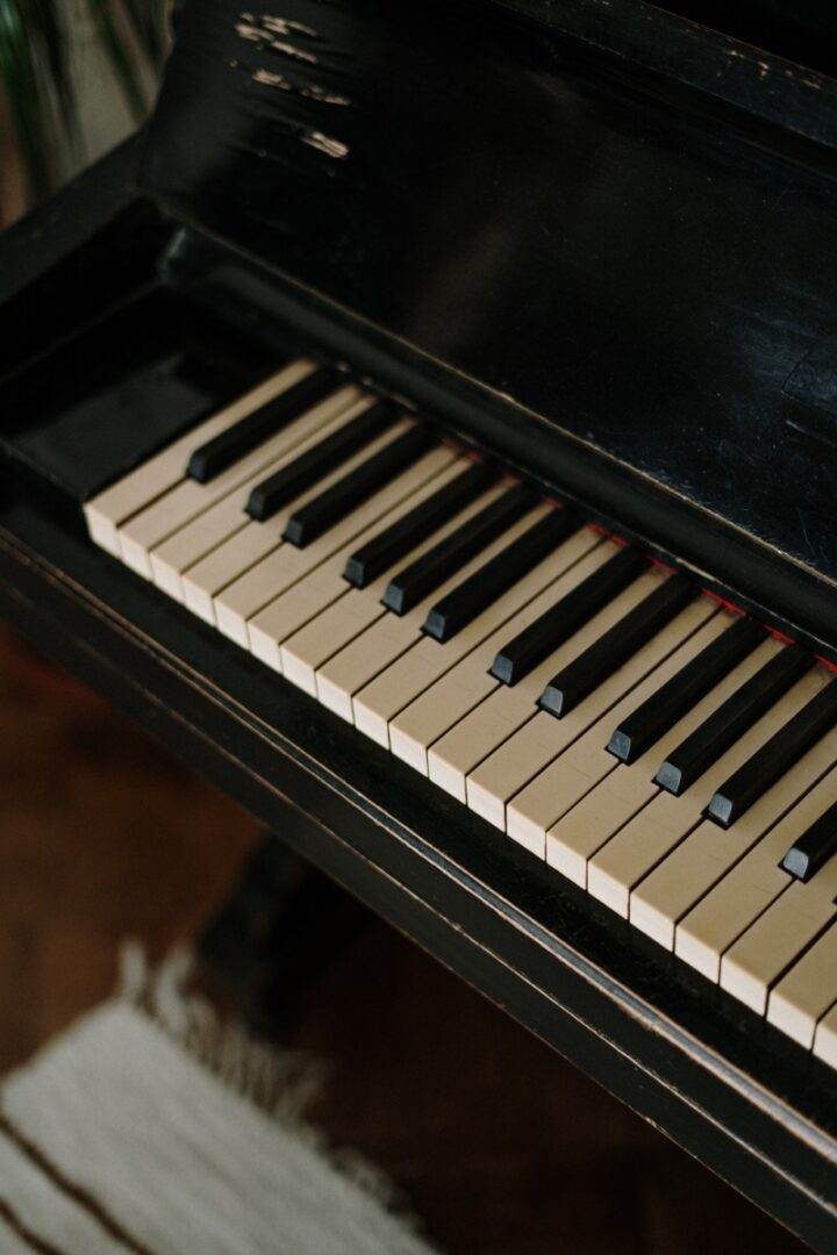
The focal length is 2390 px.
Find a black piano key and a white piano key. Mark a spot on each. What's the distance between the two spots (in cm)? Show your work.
Black piano key: at (684, 690), depth ≈ 105.5 cm
White piano key: at (550, 738), depth ≈ 105.1 cm
Gap in the image plane ≈ 6.3 cm
Depth gap = 105.5 − 105.1 = 0.4 cm
Straight-line distance = √(gap in the image plane² + depth gap²) = √(6.3² + 0.4²) = 6.3 cm
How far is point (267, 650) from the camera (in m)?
1.11
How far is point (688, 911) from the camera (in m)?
0.98
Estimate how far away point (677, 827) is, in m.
1.01
